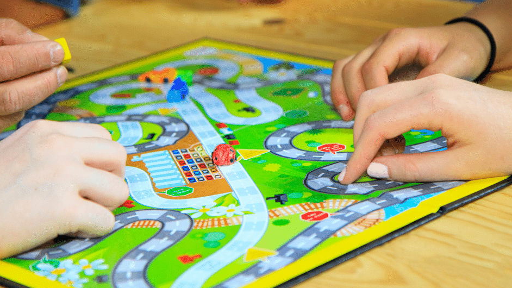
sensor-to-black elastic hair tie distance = 654 mm
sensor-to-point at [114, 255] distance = 446 mm
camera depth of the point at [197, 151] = 561 mm
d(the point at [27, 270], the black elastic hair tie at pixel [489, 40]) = 427 mm
